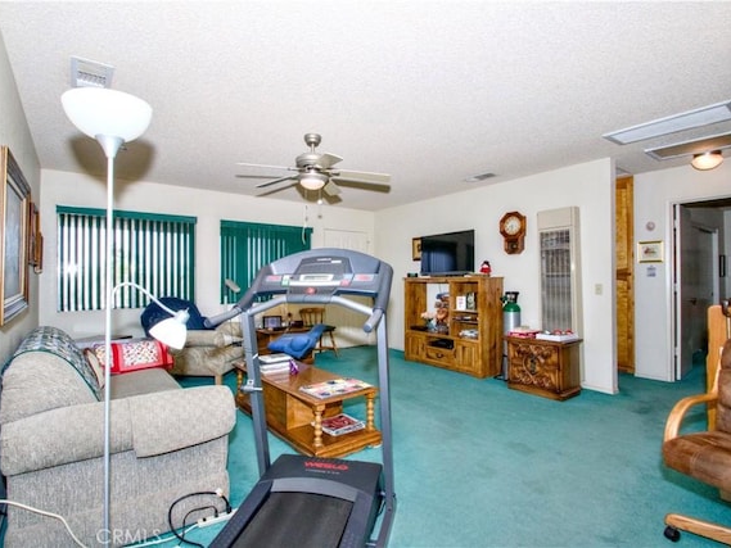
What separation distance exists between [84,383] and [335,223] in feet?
15.9

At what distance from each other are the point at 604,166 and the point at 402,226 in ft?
10.1

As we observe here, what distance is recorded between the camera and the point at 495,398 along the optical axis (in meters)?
3.94

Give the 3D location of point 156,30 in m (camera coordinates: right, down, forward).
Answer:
(-1.01, -1.18, 1.93)

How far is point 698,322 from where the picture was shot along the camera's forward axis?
538 cm

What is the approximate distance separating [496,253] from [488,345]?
1.20 m

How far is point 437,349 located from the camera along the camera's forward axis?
529 centimetres

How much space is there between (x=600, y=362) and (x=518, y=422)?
151 cm

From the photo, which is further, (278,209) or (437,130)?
(278,209)

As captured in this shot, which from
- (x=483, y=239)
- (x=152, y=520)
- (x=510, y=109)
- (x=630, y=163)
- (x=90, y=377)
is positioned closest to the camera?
(x=152, y=520)

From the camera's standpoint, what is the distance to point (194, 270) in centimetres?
531

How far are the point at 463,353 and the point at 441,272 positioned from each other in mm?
1171

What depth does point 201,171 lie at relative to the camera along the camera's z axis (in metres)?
4.47

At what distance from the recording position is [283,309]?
19.4ft

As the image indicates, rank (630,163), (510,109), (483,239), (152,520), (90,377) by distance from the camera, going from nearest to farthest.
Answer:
1. (152,520)
2. (90,377)
3. (510,109)
4. (630,163)
5. (483,239)

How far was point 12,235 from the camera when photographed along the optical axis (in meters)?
2.27

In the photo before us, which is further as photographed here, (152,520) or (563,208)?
(563,208)

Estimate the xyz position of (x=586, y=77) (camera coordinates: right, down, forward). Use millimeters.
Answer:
(1327, -1181, 2422)

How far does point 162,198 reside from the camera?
200 inches

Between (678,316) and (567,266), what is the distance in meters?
1.49

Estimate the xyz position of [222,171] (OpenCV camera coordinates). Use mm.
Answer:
(-1589, -1146, 4473)

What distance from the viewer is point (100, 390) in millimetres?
2582

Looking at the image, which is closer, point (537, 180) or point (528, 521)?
point (528, 521)
